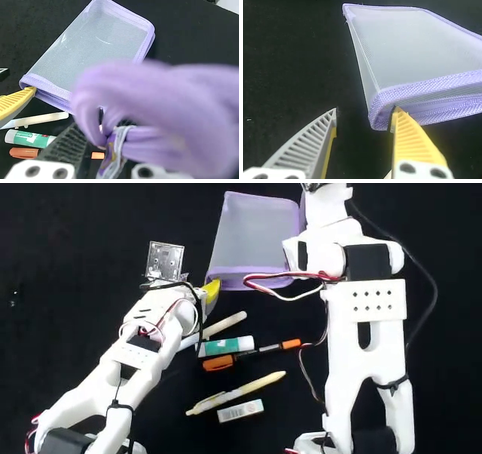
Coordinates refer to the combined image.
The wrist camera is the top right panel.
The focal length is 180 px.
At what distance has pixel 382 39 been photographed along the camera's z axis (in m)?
0.26

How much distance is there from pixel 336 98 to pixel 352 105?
2.2 centimetres

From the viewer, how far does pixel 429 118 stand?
16.3cm

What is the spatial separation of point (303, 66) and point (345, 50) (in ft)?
0.21

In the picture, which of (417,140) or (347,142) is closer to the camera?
(417,140)

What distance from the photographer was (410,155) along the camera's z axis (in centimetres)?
9.0

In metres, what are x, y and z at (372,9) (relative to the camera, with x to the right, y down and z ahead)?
(0.017, -0.144, 0.321)

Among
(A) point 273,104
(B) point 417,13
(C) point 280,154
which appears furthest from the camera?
(B) point 417,13

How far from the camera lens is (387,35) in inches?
10.47

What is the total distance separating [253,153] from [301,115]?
0.06 metres

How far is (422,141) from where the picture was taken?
0.10m

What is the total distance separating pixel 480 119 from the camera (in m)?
0.23

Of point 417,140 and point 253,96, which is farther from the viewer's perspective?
point 253,96

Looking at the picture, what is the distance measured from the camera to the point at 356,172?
0.17m

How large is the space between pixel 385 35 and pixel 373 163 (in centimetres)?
17.7

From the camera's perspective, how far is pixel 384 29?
277mm

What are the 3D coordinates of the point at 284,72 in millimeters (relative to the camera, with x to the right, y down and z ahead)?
(-100, -22, 228)

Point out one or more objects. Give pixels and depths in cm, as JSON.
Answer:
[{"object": "bare black table", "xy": [284, 53], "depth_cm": 24.5}]
